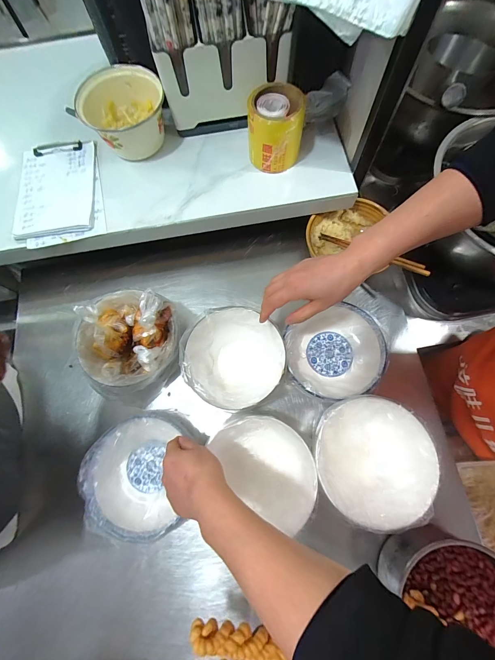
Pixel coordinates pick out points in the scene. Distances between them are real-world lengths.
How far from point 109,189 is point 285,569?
2.147ft

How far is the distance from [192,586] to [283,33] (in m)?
0.906

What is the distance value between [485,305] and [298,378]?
15.56 inches

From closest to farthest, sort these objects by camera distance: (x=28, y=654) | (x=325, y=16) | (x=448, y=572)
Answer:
(x=325, y=16)
(x=448, y=572)
(x=28, y=654)

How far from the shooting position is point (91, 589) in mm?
475

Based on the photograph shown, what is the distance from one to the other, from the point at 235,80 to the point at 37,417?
2.354ft

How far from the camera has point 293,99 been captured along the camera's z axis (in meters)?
0.475

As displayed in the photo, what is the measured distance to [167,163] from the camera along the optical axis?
22.49 inches

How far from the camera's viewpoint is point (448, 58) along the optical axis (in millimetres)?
603

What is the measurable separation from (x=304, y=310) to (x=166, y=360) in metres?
0.247

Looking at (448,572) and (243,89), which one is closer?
(448,572)

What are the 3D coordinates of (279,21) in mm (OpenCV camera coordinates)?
(50, -480, 429)

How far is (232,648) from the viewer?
0.312 m

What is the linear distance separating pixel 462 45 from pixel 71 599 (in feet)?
4.314

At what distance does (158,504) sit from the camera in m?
0.484

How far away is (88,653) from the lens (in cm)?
45.7

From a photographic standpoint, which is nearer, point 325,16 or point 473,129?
point 325,16

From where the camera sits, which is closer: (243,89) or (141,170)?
(243,89)

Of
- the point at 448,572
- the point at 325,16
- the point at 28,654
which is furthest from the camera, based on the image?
the point at 28,654

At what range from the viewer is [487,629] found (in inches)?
15.09

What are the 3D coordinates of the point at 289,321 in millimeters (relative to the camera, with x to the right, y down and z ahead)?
(66, -14, 440)

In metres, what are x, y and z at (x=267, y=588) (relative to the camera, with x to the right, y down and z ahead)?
(0.016, 0.215, 0.240)

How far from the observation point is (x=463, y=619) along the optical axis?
15.55 inches
